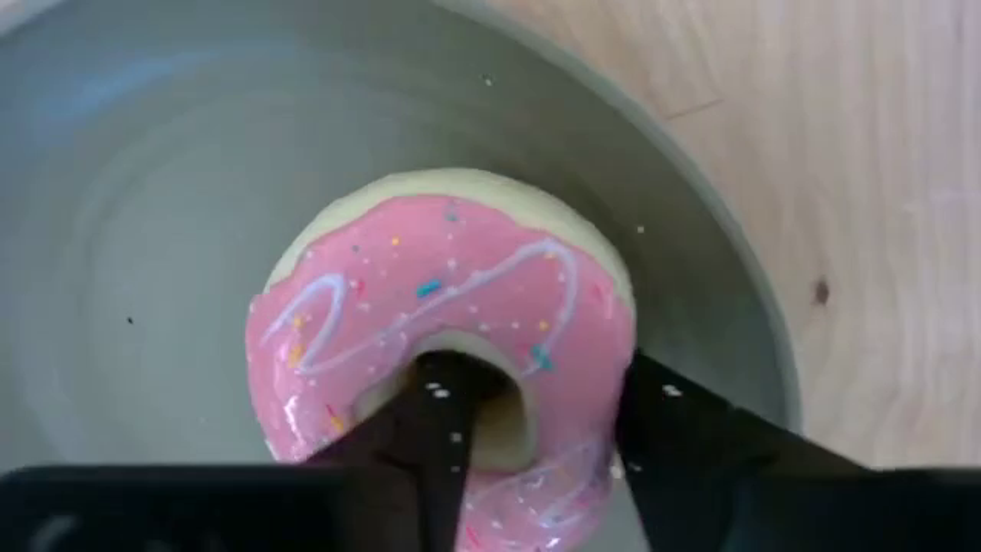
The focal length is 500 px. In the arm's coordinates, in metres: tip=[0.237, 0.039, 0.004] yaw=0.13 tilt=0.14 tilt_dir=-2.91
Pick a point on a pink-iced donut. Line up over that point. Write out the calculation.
Pink-iced donut: at (445, 307)
Going straight down, the gripper lands at: (540, 362)
Offset right in the image ≈ -0.016 m
Offset up in the image ≈ 0.021 m
Image right, in the arm's axes = (cos(yaw), sin(yaw)) = (cos(0.13), sin(0.13)) = (0.992, 0.130)
Image up, in the arm's axes = (-sin(yaw), cos(yaw)) = (-0.130, 0.992)
Move = offset right × image right + offset up × image up = -0.016 × (0.992, 0.130) + 0.021 × (-0.130, 0.992) = (-0.019, 0.019) m
Goal = tip + move = (0.237, 0.039) + (-0.019, 0.019) = (0.218, 0.058) m
Length of the move = √((-0.019)² + 0.019²) = 0.027 m
Lined up before the move (within 0.02 m)? 0.027 ≥ 0.02, so no
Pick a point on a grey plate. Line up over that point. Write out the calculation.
Grey plate: at (154, 183)
Going straight down, the gripper lands at: (540, 362)
Offset right in the image ≈ -0.090 m
Offset up in the image ≈ 0.036 m
Image right, in the arm's axes = (cos(yaw), sin(yaw)) = (cos(0.13), sin(0.13)) = (0.992, 0.130)
Image up, in the arm's axes = (-sin(yaw), cos(yaw)) = (-0.130, 0.992)
Move = offset right × image right + offset up × image up = -0.090 × (0.992, 0.130) + 0.036 × (-0.130, 0.992) = (-0.094, 0.024) m
Goal = tip + move = (0.237, 0.039) + (-0.094, 0.024) = (0.143, 0.063) m
Length of the move = √((-0.094)² + 0.024²) = 0.097 m
Lined up before the move (within 0.02 m)? 0.097 ≥ 0.02, so no
